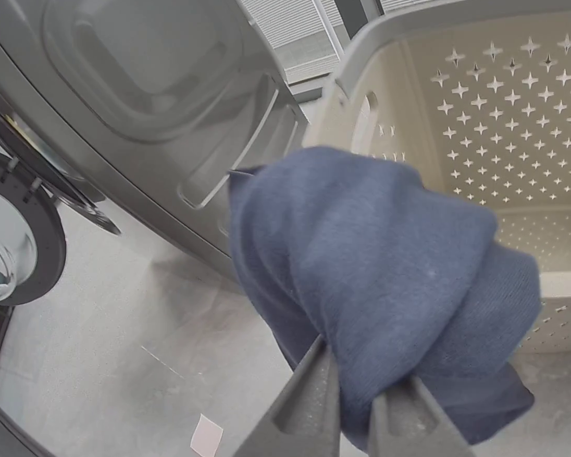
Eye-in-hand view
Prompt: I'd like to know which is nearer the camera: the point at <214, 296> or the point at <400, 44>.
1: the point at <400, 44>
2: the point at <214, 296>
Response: 1: the point at <400, 44>

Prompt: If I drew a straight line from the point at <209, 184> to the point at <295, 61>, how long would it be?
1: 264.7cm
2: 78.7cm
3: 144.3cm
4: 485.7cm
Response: 2: 78.7cm

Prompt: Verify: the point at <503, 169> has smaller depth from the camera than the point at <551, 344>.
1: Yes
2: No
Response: 2: No

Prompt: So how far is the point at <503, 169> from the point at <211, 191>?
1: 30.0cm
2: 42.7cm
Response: 2: 42.7cm

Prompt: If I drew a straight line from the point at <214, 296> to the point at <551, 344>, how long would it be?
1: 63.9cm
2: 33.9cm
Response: 1: 63.9cm

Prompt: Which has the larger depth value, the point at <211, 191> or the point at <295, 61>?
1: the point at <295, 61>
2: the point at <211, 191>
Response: 1: the point at <295, 61>

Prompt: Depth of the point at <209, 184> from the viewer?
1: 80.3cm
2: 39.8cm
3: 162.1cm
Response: 2: 39.8cm

